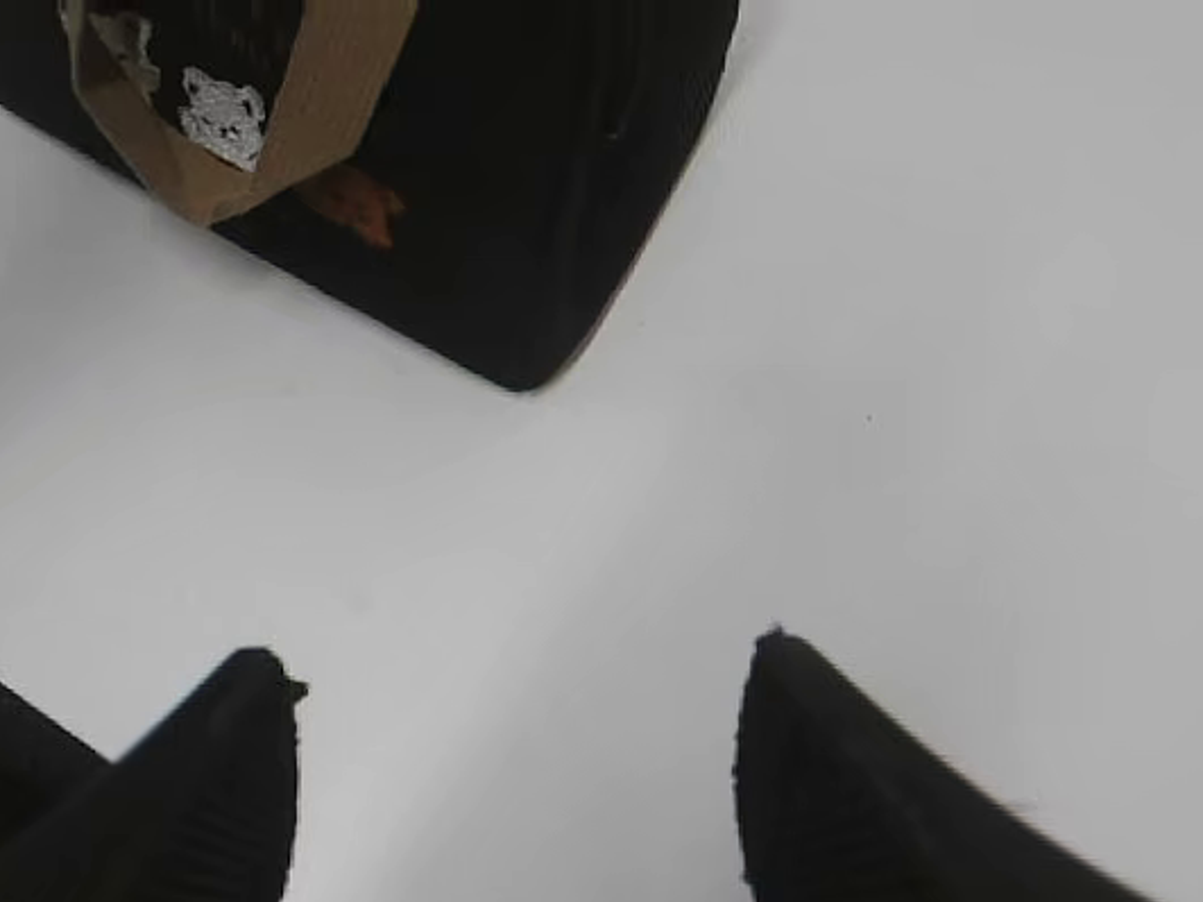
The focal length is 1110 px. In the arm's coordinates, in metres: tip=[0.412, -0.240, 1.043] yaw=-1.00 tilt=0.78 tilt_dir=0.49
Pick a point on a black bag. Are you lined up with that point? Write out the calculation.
Black bag: at (492, 209)
Going straight down, the gripper lands at: (441, 855)
Offset right in the image ≈ 0.008 m
Offset up in the image ≈ 0.171 m
Image right, in the arm's axes = (cos(yaw), sin(yaw)) = (cos(-1.00), sin(-1.00)) = (0.540, -0.841)
Image up, in the arm's axes = (-sin(yaw), cos(yaw)) = (0.841, 0.540)
Move = offset right * image right + offset up * image up = 0.008 * (0.540, -0.841) + 0.171 * (0.841, 0.540) = (0.148, 0.086) m
New position = tip + move = (0.412, -0.240) + (0.148, 0.086) = (0.560, -0.154) m
Distance to move = sqrt(0.148^2 + 0.086^2) = 0.171 m
Lined up (within 0.02 m)? 0.171 >= 0.02, so no
